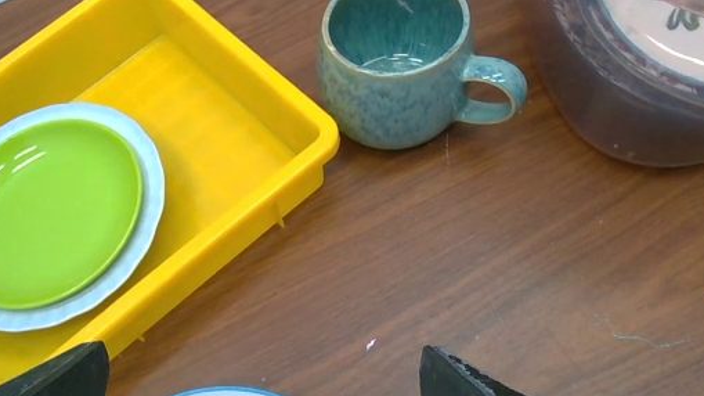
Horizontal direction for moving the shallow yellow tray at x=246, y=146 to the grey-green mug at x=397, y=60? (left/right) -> right
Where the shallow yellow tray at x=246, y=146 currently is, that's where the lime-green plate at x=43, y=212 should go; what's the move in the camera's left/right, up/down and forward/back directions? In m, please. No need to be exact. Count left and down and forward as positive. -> [-0.14, -0.05, +0.04]
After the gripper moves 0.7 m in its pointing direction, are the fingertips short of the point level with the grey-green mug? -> no
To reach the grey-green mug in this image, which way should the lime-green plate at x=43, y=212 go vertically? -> up
